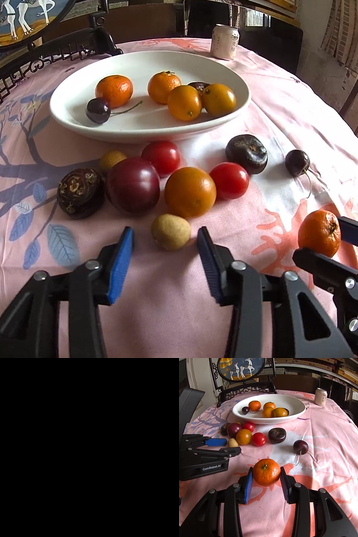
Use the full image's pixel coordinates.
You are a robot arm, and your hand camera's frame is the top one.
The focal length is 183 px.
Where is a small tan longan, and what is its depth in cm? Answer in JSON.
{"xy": [171, 236], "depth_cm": 11.0}
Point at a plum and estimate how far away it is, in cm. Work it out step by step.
Position in the image: (133, 186)
Endpoints: (121, 161), (146, 211)
Span in pixels = sqrt((146 - 121)^2 + (211 - 161)^2) = 56 px
Physical span: about 3.8 cm
Distance from the camera = focal length * physical span / span in pixels = 183 * 3.8 / 56 = 12.4 cm
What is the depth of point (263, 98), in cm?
23.9
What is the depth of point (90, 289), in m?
0.06
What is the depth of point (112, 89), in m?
0.18
